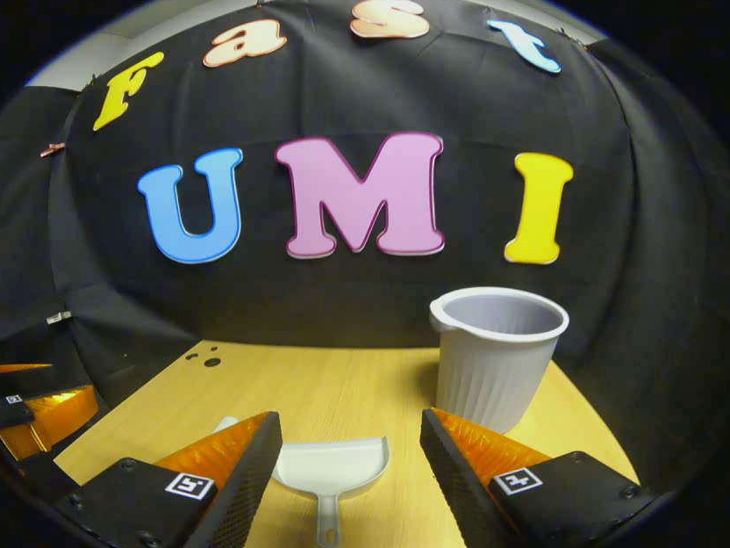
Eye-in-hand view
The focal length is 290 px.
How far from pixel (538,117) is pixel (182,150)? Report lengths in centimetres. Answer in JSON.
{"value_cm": 63.3}
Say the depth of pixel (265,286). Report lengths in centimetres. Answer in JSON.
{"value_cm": 50.3}
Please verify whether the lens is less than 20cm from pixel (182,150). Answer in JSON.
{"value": false}
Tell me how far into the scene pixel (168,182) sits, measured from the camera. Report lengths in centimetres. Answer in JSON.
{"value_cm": 41.5}
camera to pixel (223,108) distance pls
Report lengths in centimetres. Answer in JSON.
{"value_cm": 35.9}
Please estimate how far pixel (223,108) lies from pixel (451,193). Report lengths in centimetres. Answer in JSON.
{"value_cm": 42.2}
